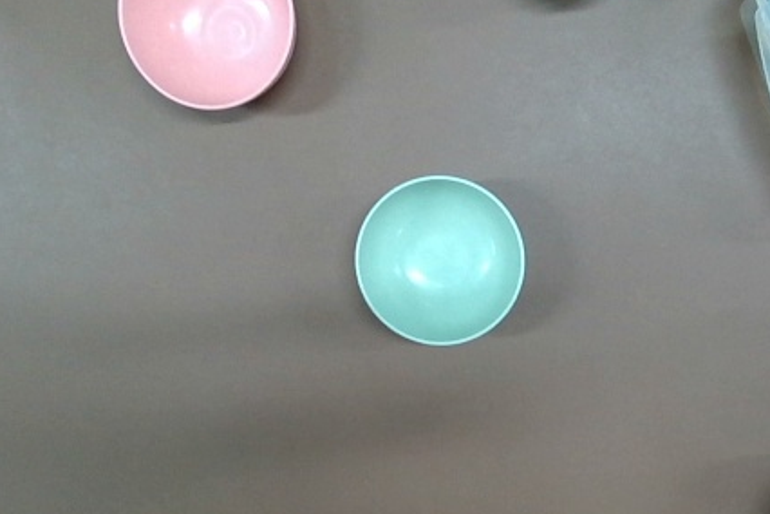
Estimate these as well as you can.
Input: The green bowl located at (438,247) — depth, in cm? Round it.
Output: Looks like 60cm.
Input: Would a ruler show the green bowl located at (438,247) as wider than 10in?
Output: no
